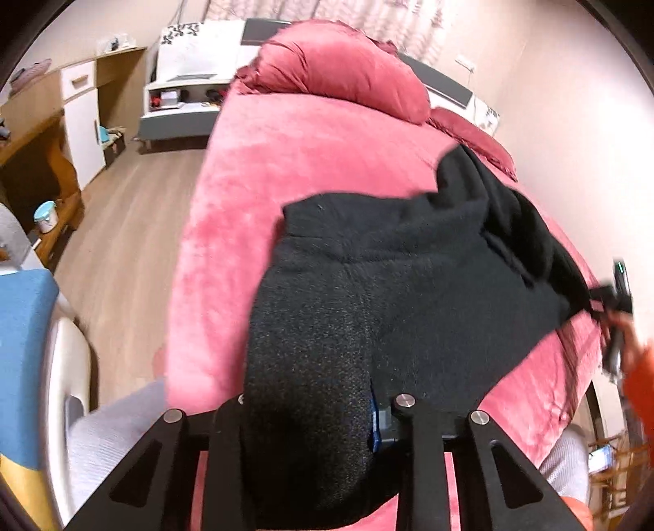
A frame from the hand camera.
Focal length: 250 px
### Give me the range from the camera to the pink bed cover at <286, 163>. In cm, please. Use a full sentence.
The z-distance from the camera to the pink bed cover at <286, 163> is 36.8 centimeters.

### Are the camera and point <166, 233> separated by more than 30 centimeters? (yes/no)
yes

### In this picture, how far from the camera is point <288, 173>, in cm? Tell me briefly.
The camera depth at point <288, 173> is 35.1 centimeters.

